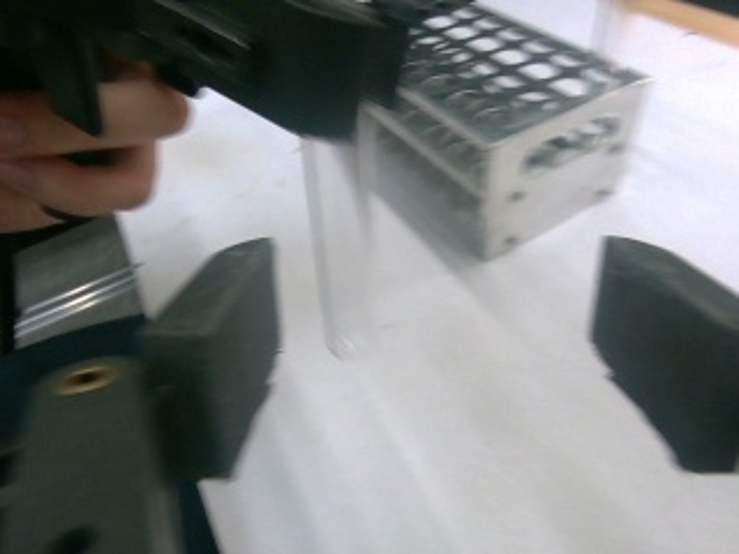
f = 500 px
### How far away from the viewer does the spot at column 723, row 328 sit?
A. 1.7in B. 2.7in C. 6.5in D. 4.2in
B.

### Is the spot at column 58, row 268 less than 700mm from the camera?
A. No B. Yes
A.

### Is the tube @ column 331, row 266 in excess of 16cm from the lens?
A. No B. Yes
B.

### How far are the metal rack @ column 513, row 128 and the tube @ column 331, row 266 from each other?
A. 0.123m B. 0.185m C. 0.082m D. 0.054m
A.

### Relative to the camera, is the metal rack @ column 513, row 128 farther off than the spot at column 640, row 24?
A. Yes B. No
B.

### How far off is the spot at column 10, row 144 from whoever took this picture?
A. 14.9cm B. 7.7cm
A.

